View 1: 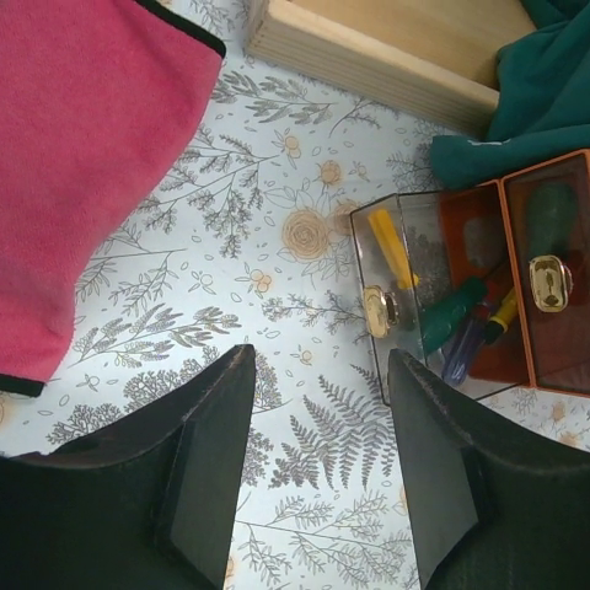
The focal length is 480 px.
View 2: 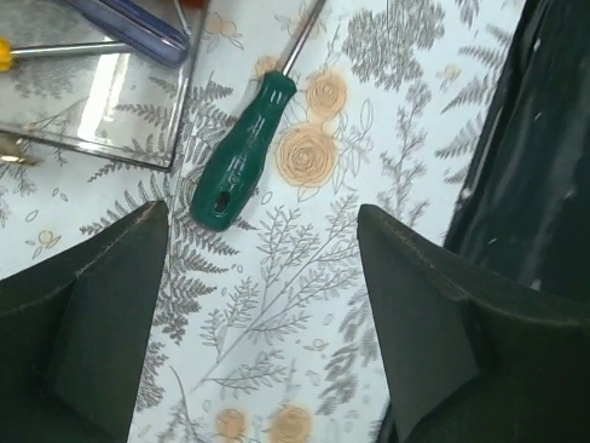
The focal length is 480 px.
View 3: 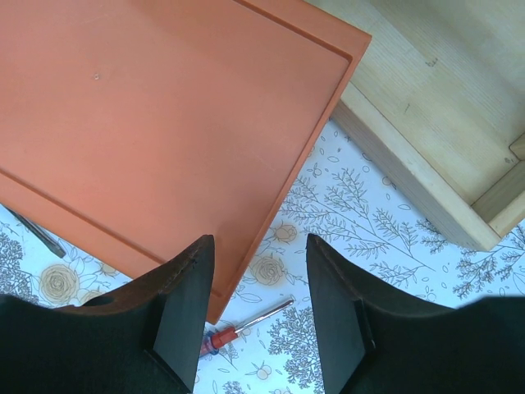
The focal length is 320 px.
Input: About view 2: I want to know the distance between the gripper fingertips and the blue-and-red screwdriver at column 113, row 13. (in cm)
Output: Roughly 15.2 cm.
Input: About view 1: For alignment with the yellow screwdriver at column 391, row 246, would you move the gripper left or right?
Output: Pretty sure it's right.
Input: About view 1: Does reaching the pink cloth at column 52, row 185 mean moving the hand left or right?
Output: Easy: left.
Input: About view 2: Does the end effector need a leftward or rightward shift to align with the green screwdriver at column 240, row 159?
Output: Left, I think.
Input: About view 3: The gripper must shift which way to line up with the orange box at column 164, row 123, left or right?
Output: Hmm, left.
